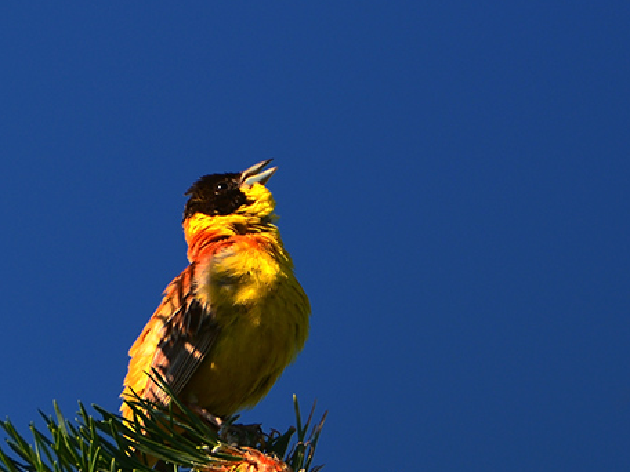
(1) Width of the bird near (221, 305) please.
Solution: 60 mm
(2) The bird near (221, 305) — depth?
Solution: 565 mm
